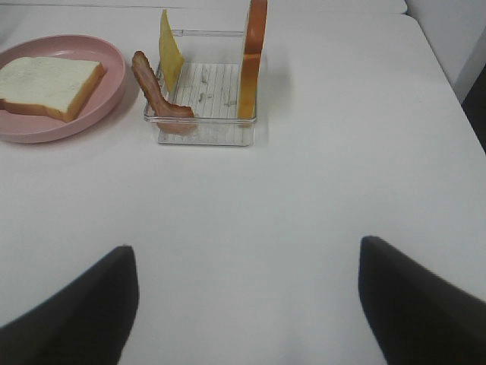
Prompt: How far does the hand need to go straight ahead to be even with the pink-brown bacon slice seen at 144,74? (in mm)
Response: Around 350 mm forward.

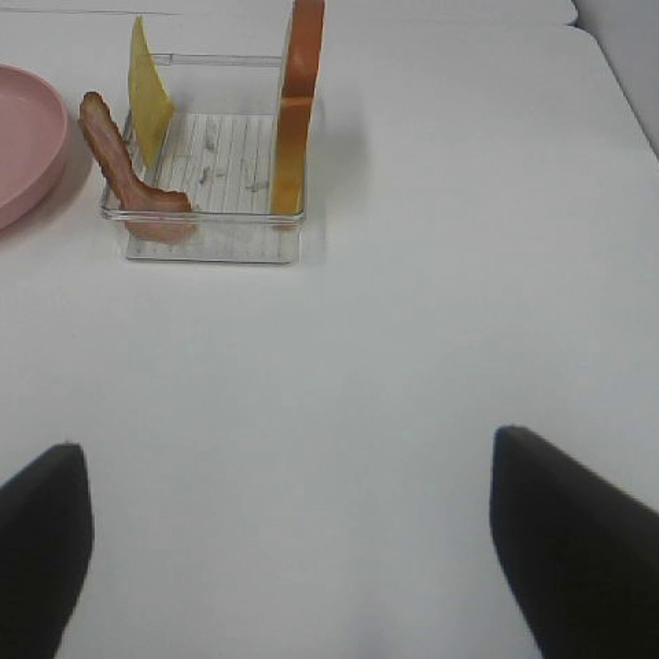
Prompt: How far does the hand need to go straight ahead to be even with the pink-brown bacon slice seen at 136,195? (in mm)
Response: Around 347 mm forward.

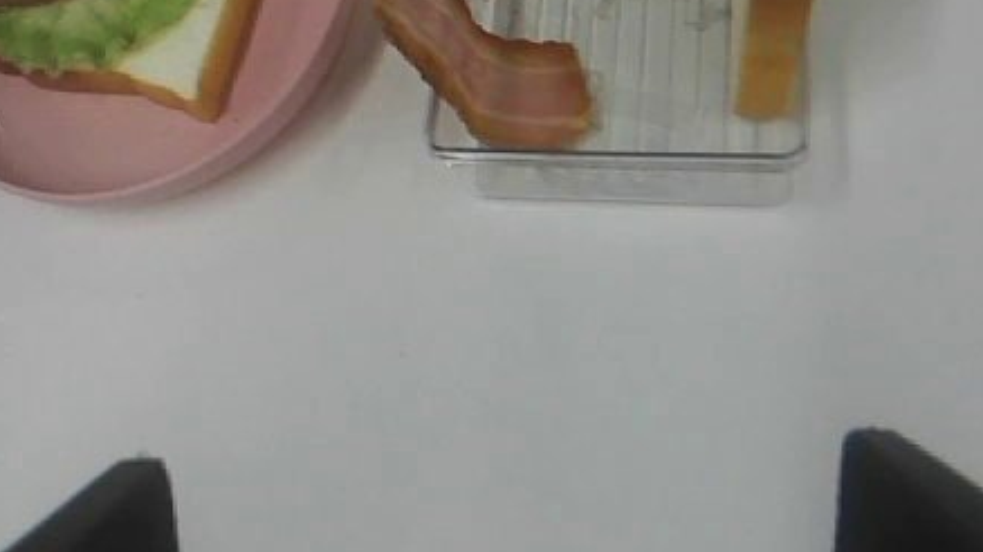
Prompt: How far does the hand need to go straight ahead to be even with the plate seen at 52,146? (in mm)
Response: Around 367 mm forward.

